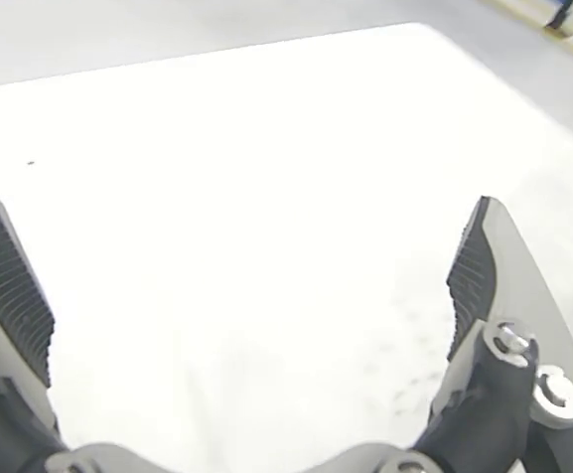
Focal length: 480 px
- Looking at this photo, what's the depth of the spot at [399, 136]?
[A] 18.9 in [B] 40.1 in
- A
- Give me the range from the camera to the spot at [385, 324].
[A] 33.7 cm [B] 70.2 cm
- A
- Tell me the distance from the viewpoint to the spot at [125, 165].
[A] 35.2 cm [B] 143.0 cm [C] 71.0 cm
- A
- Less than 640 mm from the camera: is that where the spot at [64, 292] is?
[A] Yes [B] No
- A
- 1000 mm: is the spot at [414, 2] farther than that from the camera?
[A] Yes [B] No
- A
